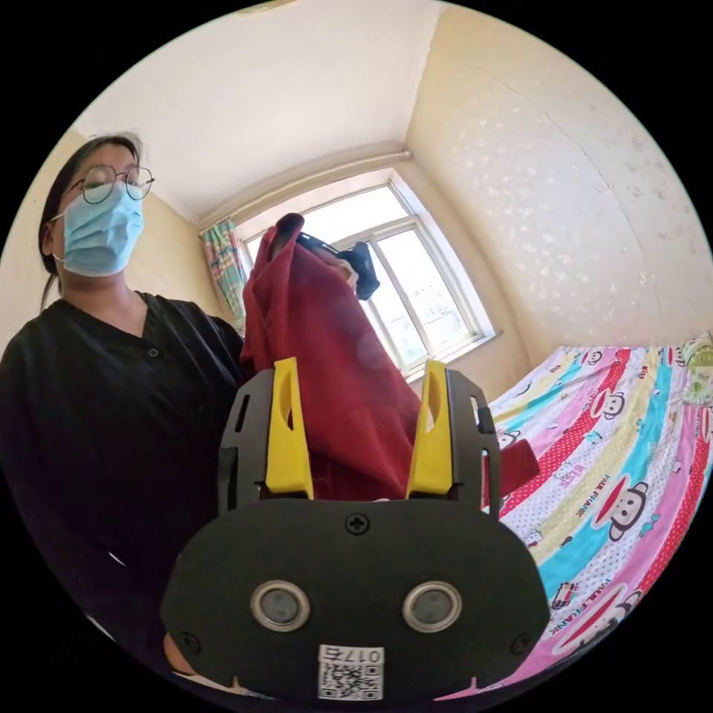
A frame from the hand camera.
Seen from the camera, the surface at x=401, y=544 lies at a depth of 0.04 meters.
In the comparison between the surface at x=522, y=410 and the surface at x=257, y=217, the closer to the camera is the surface at x=522, y=410.
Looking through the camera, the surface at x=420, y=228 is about 1.71 meters away.
